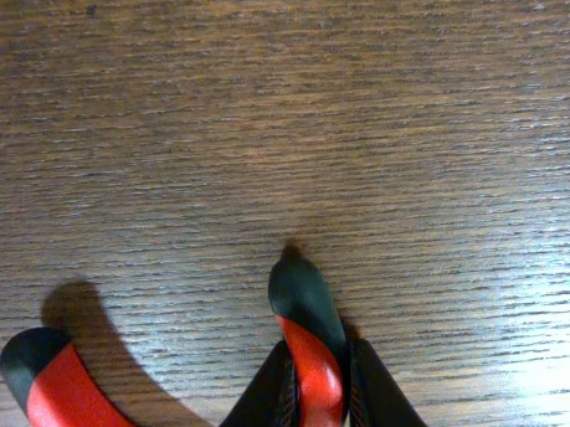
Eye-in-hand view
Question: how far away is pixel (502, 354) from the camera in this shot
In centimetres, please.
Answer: 9.3cm

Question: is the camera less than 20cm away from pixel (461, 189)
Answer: Yes

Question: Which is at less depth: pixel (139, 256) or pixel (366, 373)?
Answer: Pixel (366, 373)

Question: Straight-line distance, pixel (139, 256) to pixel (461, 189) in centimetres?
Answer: 7.4cm

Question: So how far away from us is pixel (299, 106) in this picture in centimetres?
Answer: 8.3cm

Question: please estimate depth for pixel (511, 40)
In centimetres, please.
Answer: 7.4cm

